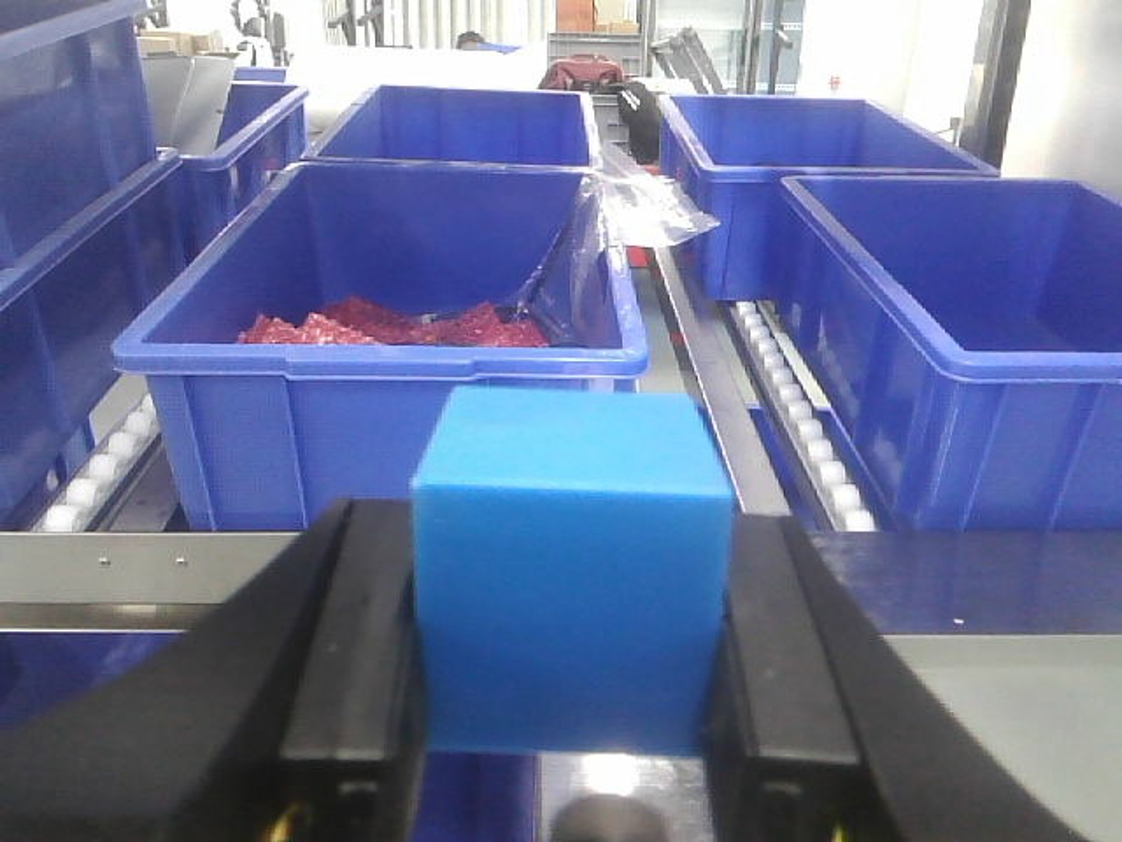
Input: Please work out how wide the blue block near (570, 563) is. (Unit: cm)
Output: 3.3 cm.
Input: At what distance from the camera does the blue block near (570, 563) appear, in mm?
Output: 92 mm.
